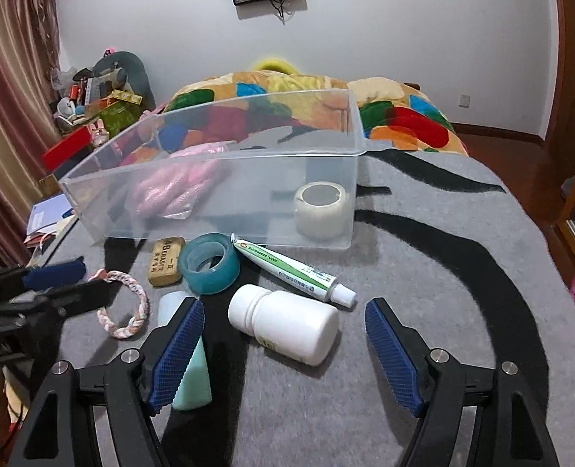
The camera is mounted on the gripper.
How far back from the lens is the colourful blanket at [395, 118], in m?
0.56 metres

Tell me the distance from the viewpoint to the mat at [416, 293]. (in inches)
5 inches

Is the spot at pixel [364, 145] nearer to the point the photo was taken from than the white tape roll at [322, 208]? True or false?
true

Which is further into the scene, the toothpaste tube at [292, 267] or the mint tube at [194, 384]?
the toothpaste tube

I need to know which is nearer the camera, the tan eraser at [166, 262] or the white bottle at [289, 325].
the white bottle

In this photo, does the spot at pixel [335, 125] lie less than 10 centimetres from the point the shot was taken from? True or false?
false

